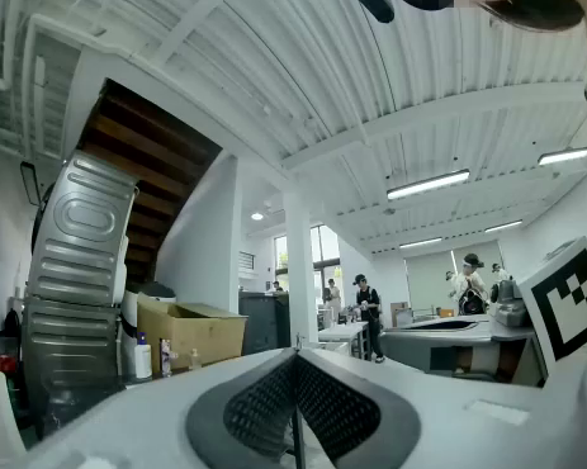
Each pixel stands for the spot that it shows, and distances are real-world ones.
The estimated distance from pixel [328, 176] to pixel [222, 242] is 1.84 meters.
The estimated distance from pixel [435, 115] to pixel [358, 260] is 4.06 meters.
The estimated distance from pixel [323, 181] to pixel [459, 368] is 2.94 meters.
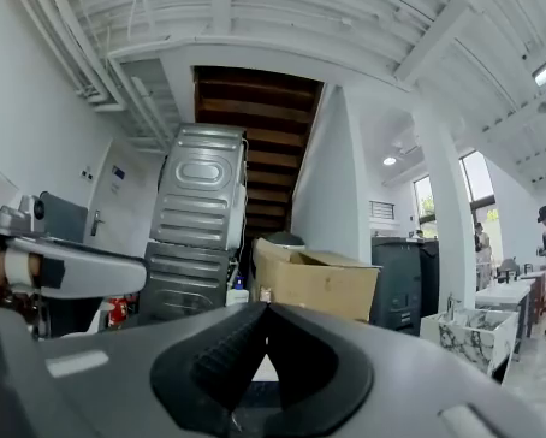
The estimated distance from pixel [321, 117] to pixel [202, 205] is 1.74 meters.
The estimated distance from pixel [336, 102] to pixel [141, 218] is 3.53 meters.
The estimated distance from pixel [196, 82] to pixel [180, 153] is 0.99 meters.
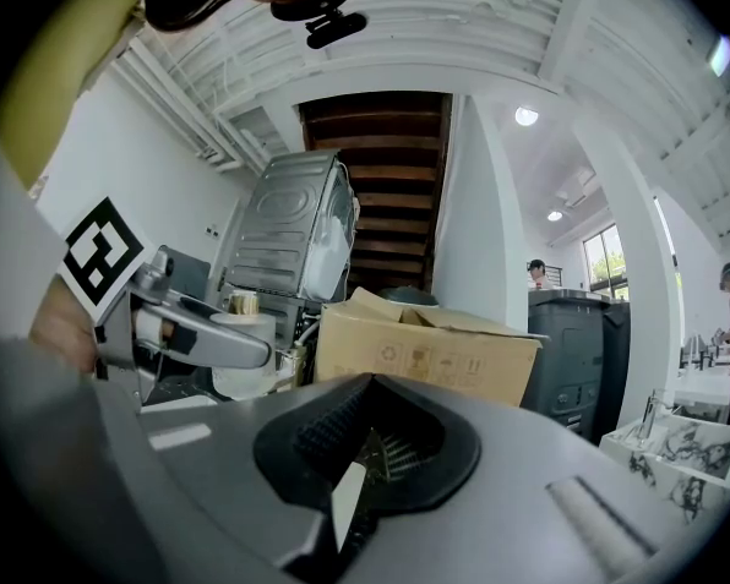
The estimated distance from pixel [361, 148] to pixel [518, 216] is 1.41 meters.
The estimated distance from pixel [496, 256] to pixel [526, 316] is 0.27 meters.
The estimated distance from pixel [403, 256] to pixel [252, 254] is 1.73 meters.
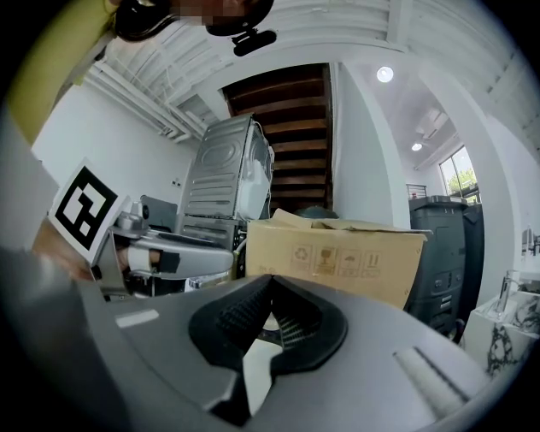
The estimated distance from pixel [329, 187] to pixel [155, 192] is 2.94 meters.
The estimated distance from pixel [279, 172] to pixel [319, 162] is 0.64 meters.
The estimated distance from pixel [343, 193] to pixel [222, 198] is 1.37 meters.
